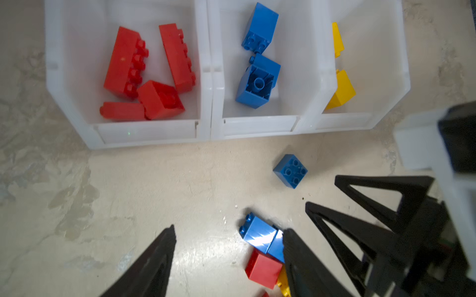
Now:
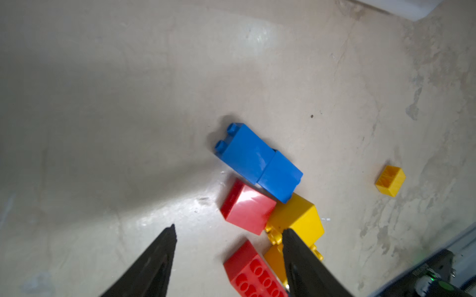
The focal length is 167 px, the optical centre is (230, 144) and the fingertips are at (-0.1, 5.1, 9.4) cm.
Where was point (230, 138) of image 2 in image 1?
[248, 224]
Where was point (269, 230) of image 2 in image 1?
[280, 284]
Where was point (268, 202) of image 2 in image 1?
[276, 264]
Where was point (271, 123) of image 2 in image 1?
[274, 207]
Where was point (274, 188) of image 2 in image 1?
[279, 254]
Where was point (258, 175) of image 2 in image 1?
[267, 246]
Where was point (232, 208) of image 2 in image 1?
[252, 269]
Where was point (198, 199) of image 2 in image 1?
[230, 263]
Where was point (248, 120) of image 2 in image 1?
[259, 208]
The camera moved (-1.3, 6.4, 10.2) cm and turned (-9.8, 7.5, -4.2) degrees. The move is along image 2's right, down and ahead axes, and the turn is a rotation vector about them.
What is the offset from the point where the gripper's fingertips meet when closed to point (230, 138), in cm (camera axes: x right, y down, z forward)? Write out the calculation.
Match in image 1: (248, 224)
Lens distortion: small, but non-square pixels can throw off triangulation
Depth by eye ~ 13.2 cm
Right of the camera = (x - centre x) * depth / focal length = (230 - 230) * 13.2 / 167 = 0.0 cm
Down from the camera = (y - centre y) * depth / focal length = (138 - 144) * 13.2 / 167 = -0.5 cm
Offset = (right, down, depth) - fingertips = (0.0, -0.5, 13.2) - (-0.1, 5.1, 9.4) = (0.1, -5.6, 3.8) cm
Between the fingers? no
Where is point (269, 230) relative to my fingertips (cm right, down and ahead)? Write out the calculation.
Match in image 1: (280, 284)
Lens distortion: small
Without the rotation = (280, 284) rotated by (9.8, -7.5, 4.2) degrees = (245, 241)
Disparity in x = 245 - 269 = -24 px
Pixels from centre = 245 - 230 = 15 px
Depth = (focal length * move right - pixels from centre * move ahead) / disparity = (167 * (-1.3) - 15 * 10.2) / (-24) = (-217.1 - 153) / (-24) = -370.1 / (-24) = 15.4 cm
Right of the camera ~ 3.6 cm
Down from the camera ~ 7.4 cm
Offset = (right, down, depth) - fingertips = (3.6, 7.4, 15.4) - (-0.1, 5.1, 9.4) = (3.7, 2.3, 6.0) cm
Between the fingers? no
